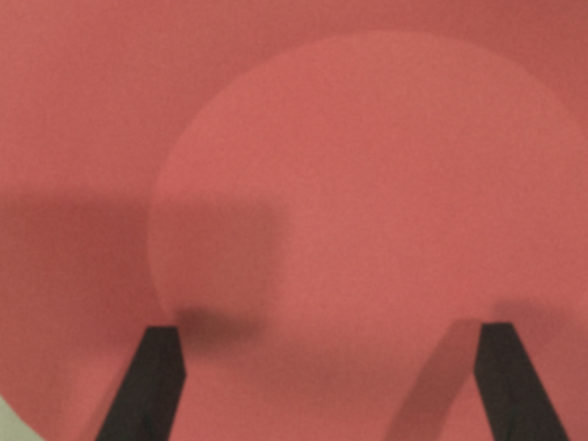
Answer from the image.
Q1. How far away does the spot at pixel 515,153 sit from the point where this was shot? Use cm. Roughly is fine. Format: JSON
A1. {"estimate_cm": 11}

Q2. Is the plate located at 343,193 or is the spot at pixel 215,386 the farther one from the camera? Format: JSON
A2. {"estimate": "spot at pixel 215,386"}

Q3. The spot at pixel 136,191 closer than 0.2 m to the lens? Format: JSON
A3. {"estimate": true}

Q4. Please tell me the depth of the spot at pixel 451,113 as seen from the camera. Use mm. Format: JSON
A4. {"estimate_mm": 103}

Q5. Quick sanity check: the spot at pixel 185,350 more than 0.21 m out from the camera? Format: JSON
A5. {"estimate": false}

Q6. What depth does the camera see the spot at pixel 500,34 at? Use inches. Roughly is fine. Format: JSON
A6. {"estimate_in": 4}

